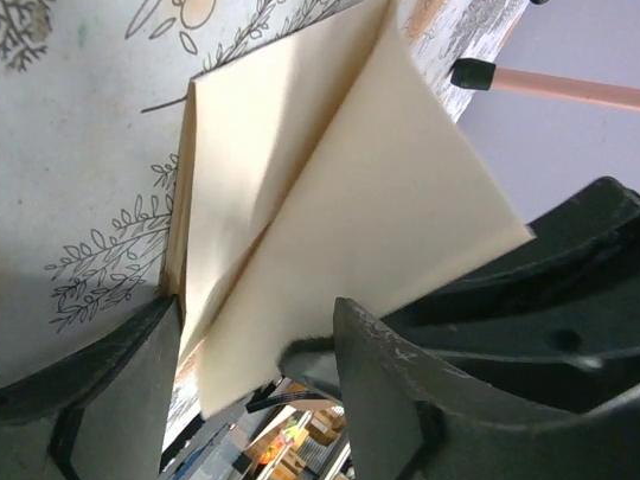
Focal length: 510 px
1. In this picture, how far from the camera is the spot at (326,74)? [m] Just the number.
0.15
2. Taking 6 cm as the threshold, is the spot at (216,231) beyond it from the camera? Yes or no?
yes
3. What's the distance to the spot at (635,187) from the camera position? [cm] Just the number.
62
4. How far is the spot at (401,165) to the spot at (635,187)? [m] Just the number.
0.57
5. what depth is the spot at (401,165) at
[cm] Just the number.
16
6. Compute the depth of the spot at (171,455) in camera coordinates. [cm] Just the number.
31
